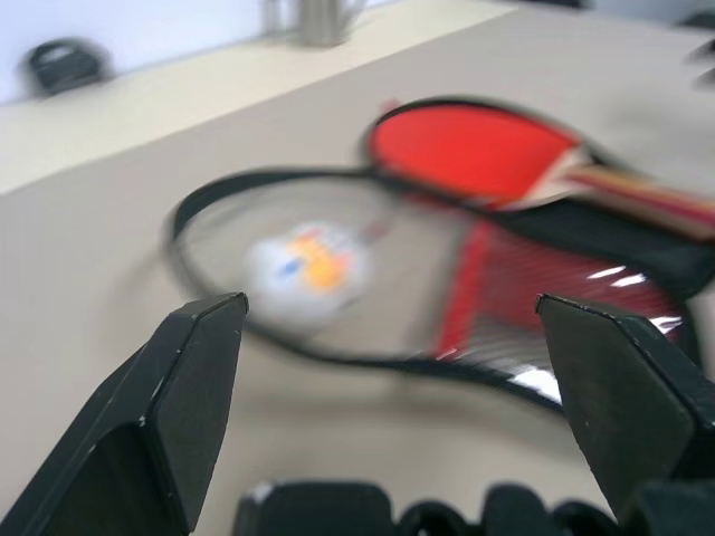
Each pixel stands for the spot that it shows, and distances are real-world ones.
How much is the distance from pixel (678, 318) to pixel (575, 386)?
about 7 in

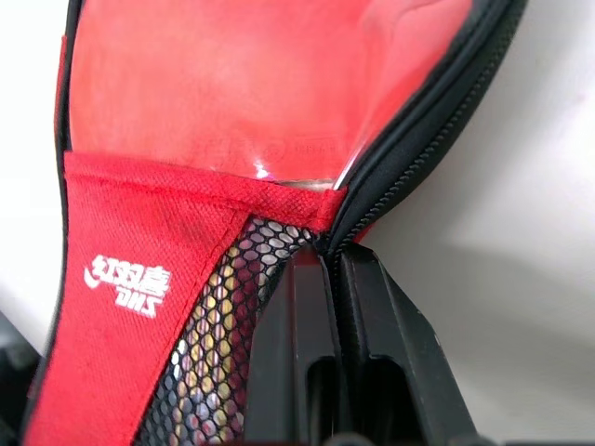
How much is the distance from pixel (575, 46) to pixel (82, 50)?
about 6 in

